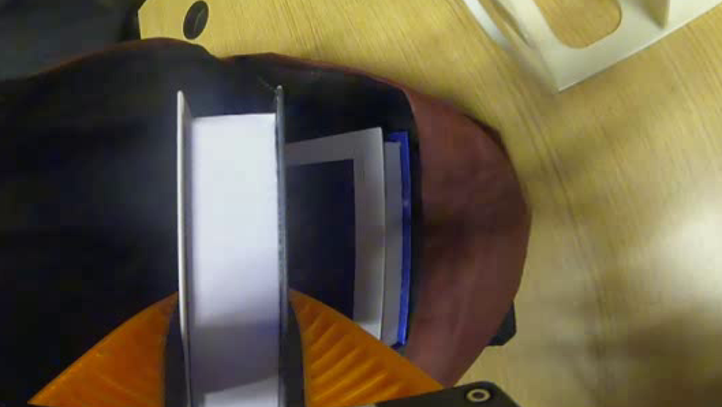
From the camera, how far is the schoolbag at (x=472, y=227), in centimeters? Answer: 26.2
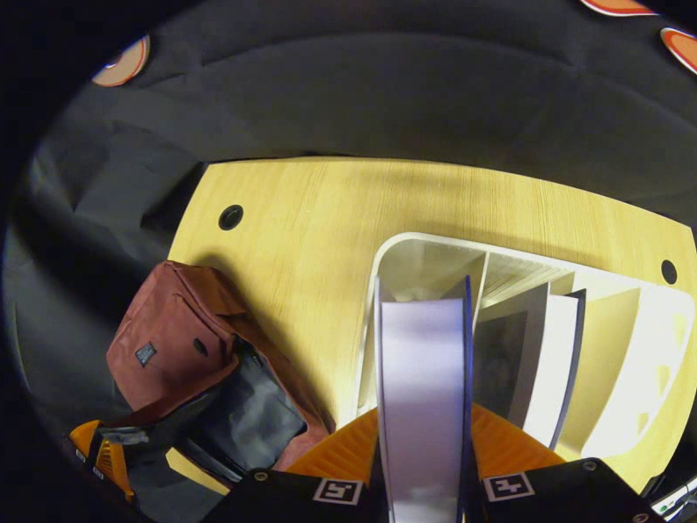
From the camera, how far is the cream plastic bookshelf at (x=641, y=352), in centimeters? Answer: 15.2
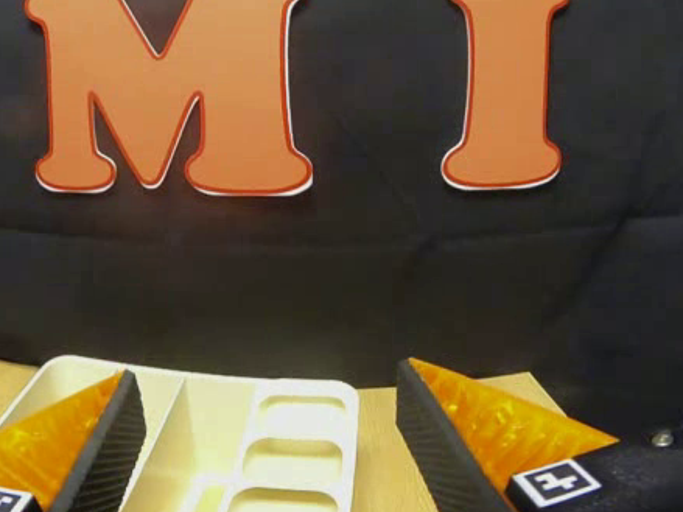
From the camera, how far is the point at (x=182, y=31), in centimeters? Answer: 52.1
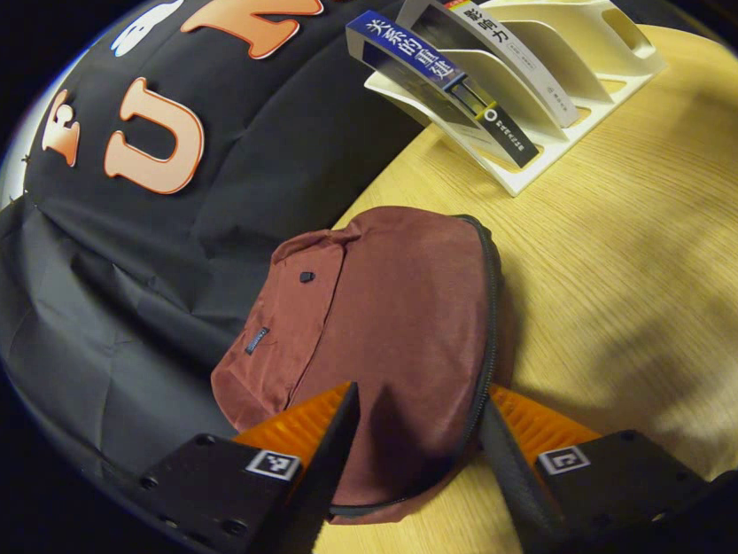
From the camera, how far is the blue-spined book at (x=424, y=71), in centimeters? Answer: 17.6
